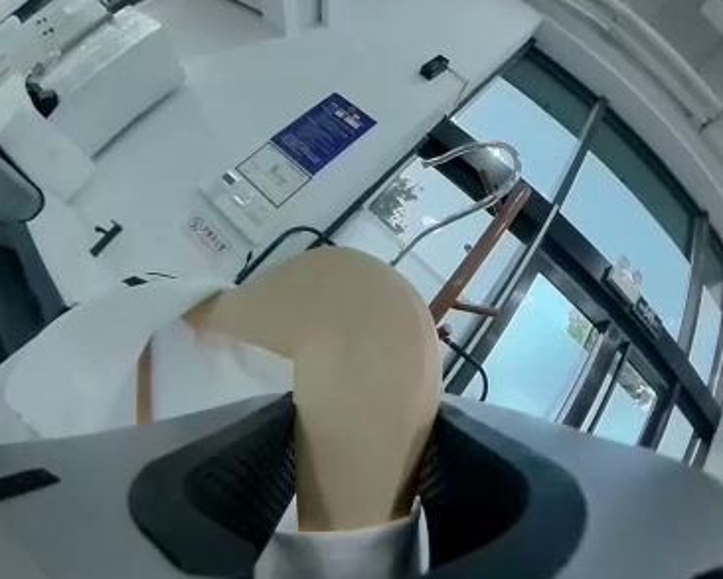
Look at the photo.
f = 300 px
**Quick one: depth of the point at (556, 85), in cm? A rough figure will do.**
212 cm

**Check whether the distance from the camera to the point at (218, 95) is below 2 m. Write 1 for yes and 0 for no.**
1

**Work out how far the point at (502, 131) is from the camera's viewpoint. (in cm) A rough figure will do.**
189 cm

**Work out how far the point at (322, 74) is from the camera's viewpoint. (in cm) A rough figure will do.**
134 cm

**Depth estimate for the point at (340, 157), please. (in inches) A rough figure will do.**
50 in

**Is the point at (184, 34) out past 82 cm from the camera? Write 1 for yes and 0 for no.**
1

